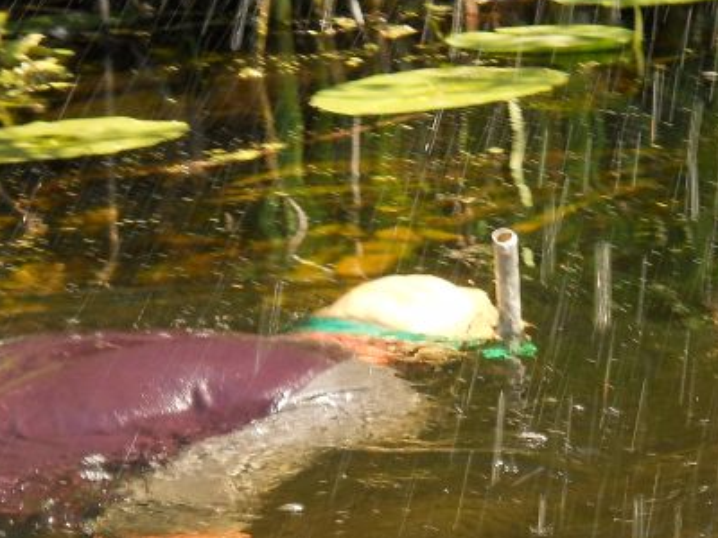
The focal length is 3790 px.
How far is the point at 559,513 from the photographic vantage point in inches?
186

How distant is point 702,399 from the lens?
5362mm

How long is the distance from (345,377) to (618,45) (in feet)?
14.7

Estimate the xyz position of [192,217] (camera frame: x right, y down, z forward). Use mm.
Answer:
(-318, -98, 7284)

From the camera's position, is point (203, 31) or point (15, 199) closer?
point (15, 199)

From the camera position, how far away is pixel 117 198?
7.64m

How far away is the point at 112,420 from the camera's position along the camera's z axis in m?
4.93

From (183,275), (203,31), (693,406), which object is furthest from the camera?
(203,31)

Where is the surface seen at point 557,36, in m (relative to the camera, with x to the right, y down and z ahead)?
(0.48, -0.56, 9.20)

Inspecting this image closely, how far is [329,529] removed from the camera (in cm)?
471

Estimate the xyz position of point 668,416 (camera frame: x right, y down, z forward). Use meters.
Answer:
(0.43, 0.21, 5.28)

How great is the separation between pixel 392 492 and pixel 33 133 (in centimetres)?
329

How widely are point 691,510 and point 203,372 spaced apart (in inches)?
32.2

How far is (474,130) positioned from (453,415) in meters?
3.06

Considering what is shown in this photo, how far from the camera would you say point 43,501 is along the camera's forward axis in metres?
4.77

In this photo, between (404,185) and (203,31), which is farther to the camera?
(203,31)

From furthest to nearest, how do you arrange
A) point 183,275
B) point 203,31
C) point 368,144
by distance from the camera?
point 203,31 → point 368,144 → point 183,275

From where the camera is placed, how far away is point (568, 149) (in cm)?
792

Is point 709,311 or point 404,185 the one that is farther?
point 404,185

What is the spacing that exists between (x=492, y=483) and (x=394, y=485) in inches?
5.1

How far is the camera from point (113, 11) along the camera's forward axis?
11.0m

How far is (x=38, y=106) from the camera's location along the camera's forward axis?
9088mm

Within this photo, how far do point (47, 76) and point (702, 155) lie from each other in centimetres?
247
